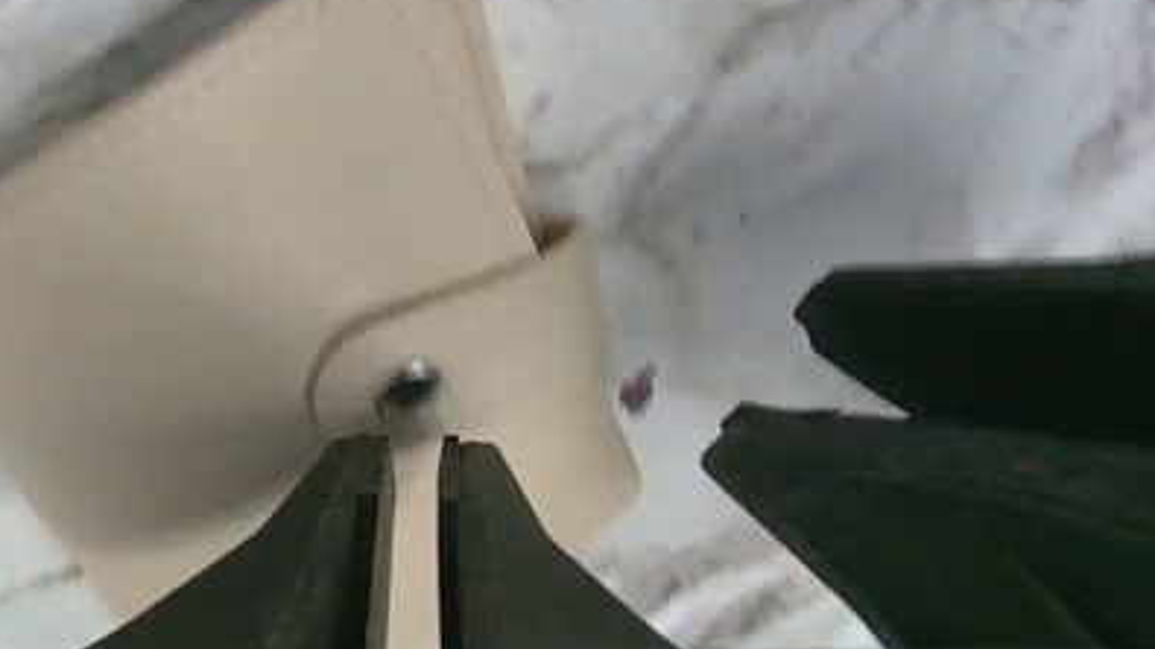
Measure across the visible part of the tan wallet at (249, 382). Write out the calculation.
Actual size ≈ 8.1 cm
Opposite edges: (30, 501), (547, 222)
Size in pixels = √((547 - 30)² + (501 - 222)²) = 587 px
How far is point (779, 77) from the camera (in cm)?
18.2
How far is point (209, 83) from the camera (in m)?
0.12
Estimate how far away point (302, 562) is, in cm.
10.0
